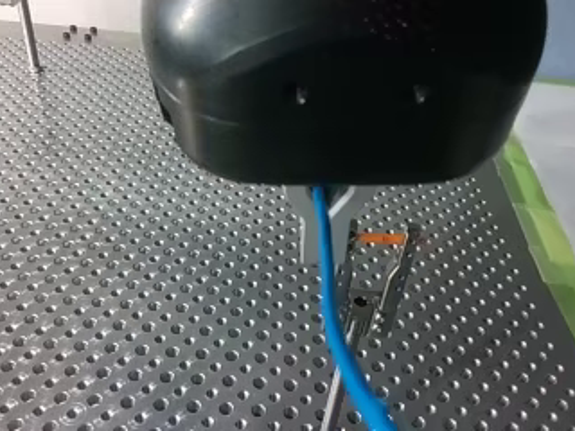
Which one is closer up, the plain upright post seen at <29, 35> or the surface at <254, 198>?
surface at <254, 198>
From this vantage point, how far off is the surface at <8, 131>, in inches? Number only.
22.3
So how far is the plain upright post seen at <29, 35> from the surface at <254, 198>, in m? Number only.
0.370
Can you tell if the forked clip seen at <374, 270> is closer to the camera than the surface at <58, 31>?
yes
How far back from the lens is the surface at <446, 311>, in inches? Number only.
16.8
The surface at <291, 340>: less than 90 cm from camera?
yes
